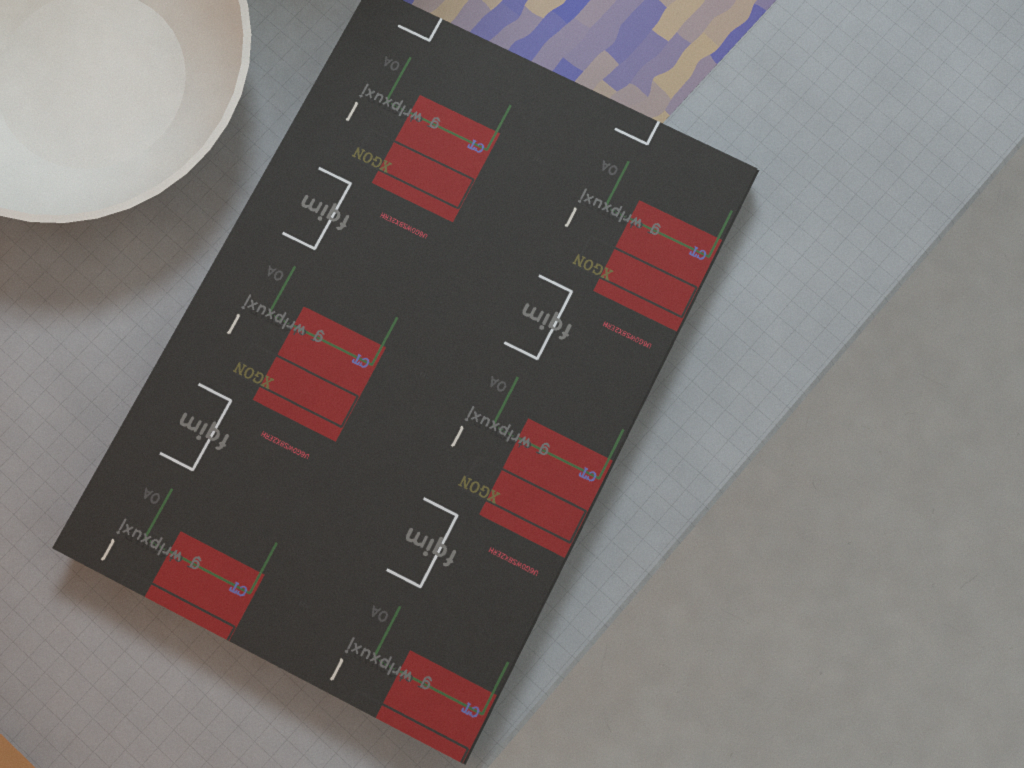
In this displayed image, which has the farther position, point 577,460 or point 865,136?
point 865,136

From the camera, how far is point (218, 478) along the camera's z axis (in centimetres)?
50.1

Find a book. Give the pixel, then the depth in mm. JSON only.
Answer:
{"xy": [410, 371], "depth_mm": 508}

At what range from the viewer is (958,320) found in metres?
1.461

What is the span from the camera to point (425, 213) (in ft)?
1.703

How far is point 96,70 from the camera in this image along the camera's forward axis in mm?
545

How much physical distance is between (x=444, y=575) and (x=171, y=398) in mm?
122

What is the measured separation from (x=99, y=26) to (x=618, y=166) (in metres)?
0.218

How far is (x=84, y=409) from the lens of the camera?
20.61 inches

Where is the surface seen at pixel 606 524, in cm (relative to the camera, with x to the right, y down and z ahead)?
(3.6, 5.3, 51.5)

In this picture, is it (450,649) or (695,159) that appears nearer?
(450,649)

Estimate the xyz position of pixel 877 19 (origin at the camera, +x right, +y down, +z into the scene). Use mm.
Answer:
(149, -149, 553)

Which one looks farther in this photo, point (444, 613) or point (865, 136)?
point (865, 136)

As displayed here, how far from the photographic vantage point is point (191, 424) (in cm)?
50.4

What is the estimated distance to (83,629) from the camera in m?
0.508

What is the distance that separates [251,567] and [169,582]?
30 millimetres

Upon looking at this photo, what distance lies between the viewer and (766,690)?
1.389m

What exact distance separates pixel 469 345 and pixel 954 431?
1.050 metres
